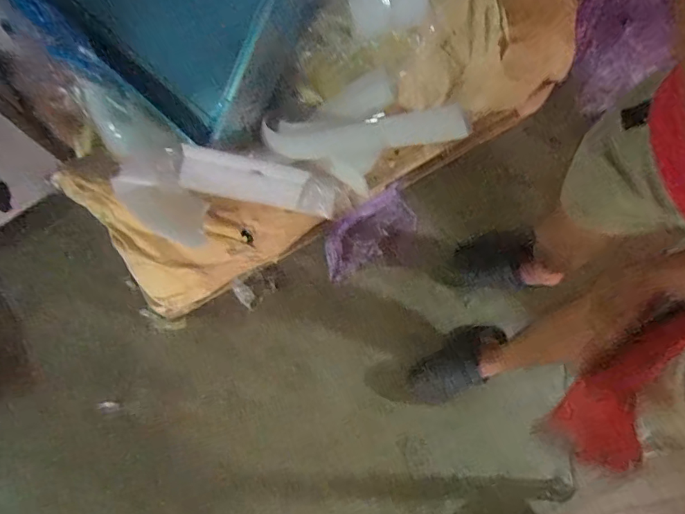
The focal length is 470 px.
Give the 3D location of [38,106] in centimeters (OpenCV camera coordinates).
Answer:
(-66.2, -32.8, 103.0)

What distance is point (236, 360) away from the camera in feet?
3.959

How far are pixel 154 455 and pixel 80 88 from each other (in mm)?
837

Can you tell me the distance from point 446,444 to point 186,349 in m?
0.679

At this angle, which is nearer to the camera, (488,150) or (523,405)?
(523,405)

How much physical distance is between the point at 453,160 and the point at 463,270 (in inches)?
12.04

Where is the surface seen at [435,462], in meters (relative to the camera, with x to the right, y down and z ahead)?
(0.223, 0.491, 1.121)

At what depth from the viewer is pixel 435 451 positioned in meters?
1.128

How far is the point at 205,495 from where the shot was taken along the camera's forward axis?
111.1 centimetres

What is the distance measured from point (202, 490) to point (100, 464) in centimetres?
24.9

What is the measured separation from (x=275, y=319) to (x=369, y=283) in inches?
10.31

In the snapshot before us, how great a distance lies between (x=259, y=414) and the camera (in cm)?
119.3

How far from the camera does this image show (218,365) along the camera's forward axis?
3.927 ft

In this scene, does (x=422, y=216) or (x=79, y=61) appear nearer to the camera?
(x=79, y=61)

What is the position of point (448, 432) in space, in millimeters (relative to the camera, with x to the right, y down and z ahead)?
(256, 424, 1136)

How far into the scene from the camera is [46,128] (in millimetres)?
1055

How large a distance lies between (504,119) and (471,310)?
1.744 feet

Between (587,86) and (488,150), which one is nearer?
(587,86)

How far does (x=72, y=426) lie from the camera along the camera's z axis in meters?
1.117

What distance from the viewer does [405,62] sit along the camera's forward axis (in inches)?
33.36

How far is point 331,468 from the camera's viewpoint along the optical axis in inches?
44.96
